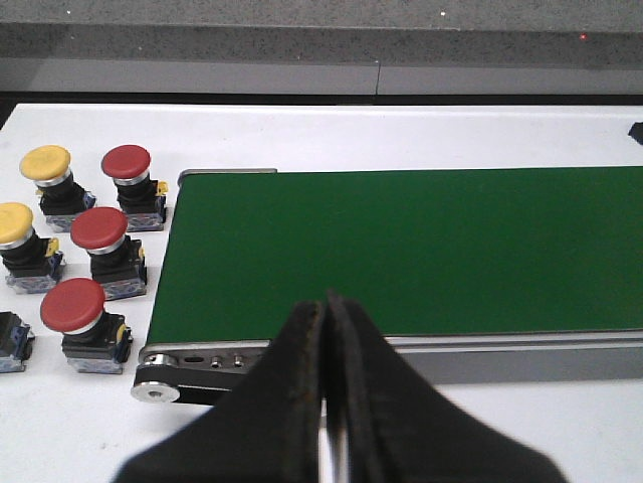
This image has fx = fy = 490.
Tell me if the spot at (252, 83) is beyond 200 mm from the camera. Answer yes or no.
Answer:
yes
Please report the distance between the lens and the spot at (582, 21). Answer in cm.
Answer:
51.4 cm
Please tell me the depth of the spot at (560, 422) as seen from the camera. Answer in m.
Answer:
0.339 m
